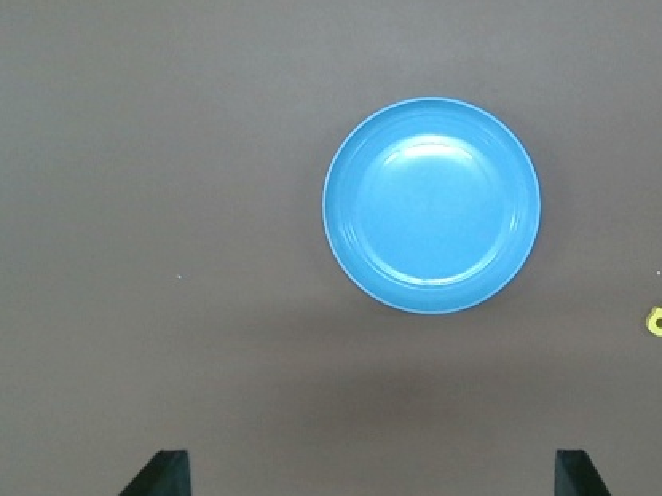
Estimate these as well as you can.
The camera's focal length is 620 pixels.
How much more forward travel do the fingers need to be level with the blue plate @ (431, 190)?
1) 152 centimetres
2) 80 centimetres
3) 42 centimetres
4) 289 centimetres
Answer: 3)
Determine, in the wrist camera frame, whether the TCP must shift up or down to point straight at the blue plate @ (431, 190).
1) up
2) down
Answer: 1)
How far left or right of the fingertips is the blue plate @ (431, 190)?
1) 3 centimetres to the left
2) 3 centimetres to the right
Answer: 2)
